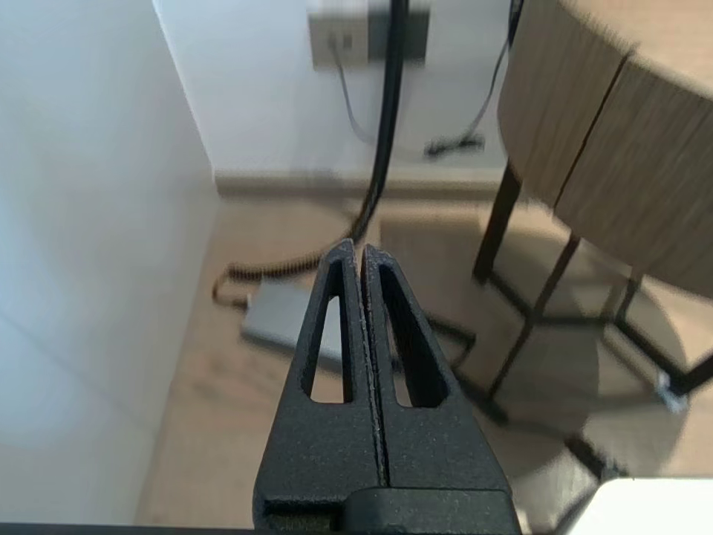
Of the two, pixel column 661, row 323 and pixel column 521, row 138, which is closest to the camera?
pixel column 521, row 138
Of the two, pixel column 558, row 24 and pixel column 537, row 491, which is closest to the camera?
pixel column 558, row 24
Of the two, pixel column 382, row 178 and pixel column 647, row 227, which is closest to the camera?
pixel column 647, row 227
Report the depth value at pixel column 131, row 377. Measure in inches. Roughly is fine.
26
